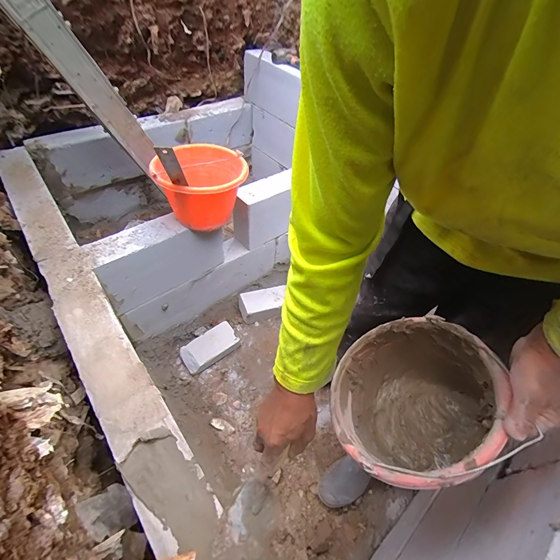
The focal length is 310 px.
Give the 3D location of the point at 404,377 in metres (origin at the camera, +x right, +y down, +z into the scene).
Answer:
(0.230, 0.178, 0.566)

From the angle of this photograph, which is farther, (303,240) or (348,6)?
(303,240)

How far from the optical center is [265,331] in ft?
3.952

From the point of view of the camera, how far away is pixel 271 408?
427 millimetres

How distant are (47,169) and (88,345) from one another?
3.055 ft

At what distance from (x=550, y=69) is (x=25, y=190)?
1217 millimetres

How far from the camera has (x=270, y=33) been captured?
1.472 meters

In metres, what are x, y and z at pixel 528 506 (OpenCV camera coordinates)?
(0.306, 0.278, 0.378)

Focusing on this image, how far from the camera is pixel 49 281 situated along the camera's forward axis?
0.725m

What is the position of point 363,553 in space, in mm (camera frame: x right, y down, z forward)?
(202, 657, 740)

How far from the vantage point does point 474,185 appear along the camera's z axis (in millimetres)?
241

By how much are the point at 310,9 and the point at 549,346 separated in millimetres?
396

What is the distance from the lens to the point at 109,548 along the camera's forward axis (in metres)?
0.476

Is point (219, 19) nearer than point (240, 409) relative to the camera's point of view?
No

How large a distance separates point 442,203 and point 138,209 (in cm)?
154.4

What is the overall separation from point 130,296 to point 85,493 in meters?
0.477

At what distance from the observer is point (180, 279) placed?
0.989 m

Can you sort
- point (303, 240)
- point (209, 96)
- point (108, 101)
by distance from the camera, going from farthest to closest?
point (209, 96) > point (108, 101) > point (303, 240)

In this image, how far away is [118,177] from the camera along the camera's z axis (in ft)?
4.551

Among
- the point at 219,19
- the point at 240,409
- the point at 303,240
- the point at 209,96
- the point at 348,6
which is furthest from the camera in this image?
the point at 209,96

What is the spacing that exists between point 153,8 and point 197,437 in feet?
5.203

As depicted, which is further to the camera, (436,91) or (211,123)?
(211,123)

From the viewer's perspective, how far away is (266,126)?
1641mm
